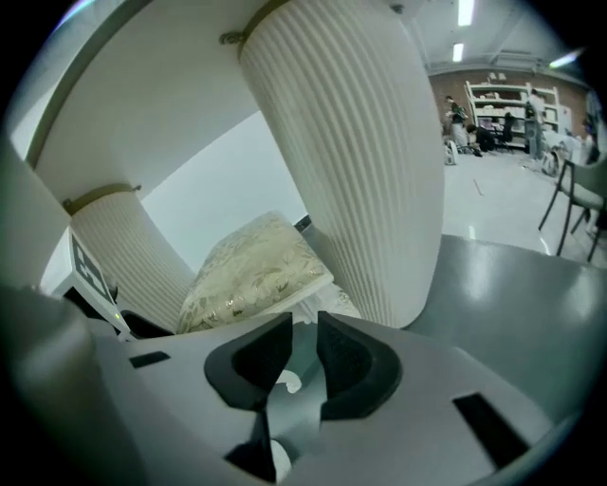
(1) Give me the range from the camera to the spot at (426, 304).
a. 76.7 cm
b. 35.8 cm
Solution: b
